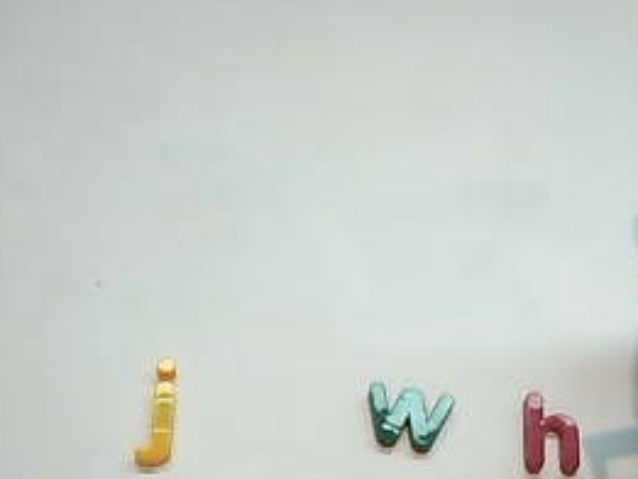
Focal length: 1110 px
[request] What's the distance between pixel (441, 221) and pixel (169, 230), in cm? Leave out the unit.
[reply] 11.1
[request] Measure how much further back pixel (629, 86) is relative to pixel (570, 402). (in cm) Leave out the unit.
[reply] 8.9
[request] Give the depth of pixel (169, 230) relative to the camera. (in cm) Leave out the unit.
[reply] 46.2
[request] Estimate depth: pixel (414, 18). (in cm) Leave out the unit.
[reply] 53.0
[request] How long would a straight line from pixel (570, 402) to pixel (629, 86) be, in cm? Leave out the unit.
[reply] 16.7
[request] Estimate the distance from the camera to pixel (145, 230). (in cm) Leave out the unit.
[reply] 46.1
